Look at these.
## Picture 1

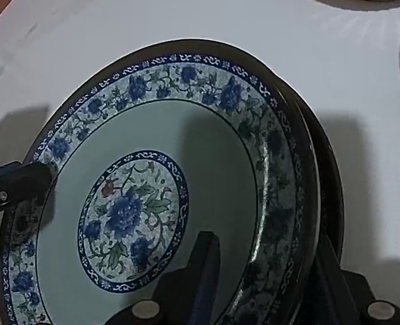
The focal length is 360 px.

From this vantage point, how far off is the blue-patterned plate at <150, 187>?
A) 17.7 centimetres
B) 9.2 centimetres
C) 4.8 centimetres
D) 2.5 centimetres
A

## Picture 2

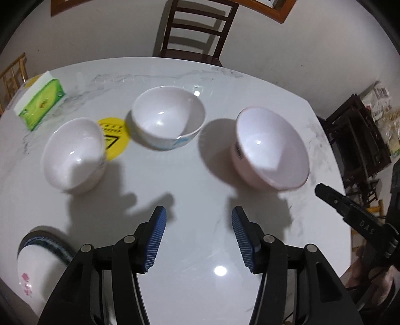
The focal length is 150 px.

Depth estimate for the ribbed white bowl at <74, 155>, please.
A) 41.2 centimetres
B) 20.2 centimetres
B

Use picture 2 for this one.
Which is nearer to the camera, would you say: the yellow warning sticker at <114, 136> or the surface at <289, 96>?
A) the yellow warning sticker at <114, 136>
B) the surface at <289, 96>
A

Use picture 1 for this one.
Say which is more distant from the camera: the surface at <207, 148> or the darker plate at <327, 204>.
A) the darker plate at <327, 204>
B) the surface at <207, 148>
B

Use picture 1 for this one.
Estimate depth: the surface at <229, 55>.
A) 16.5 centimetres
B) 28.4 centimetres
A

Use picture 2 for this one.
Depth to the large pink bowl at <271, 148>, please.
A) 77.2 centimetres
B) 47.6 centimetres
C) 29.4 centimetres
C

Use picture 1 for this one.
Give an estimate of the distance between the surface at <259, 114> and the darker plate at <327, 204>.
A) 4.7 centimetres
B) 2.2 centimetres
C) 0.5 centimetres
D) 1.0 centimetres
A

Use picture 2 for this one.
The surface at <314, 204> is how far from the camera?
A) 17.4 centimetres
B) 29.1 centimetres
B

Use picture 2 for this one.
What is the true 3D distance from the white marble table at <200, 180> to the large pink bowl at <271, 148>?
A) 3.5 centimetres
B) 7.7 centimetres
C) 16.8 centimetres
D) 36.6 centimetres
C

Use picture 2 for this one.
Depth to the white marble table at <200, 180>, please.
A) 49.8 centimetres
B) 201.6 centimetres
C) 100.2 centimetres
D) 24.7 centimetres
D

